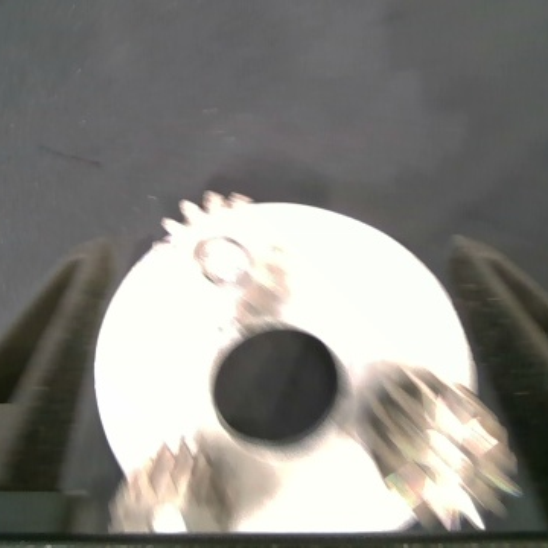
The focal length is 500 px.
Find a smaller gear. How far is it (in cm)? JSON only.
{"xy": [168, 501], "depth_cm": 16.6}
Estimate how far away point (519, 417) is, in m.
0.092
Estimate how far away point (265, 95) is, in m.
0.181
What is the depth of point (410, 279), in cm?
17.3
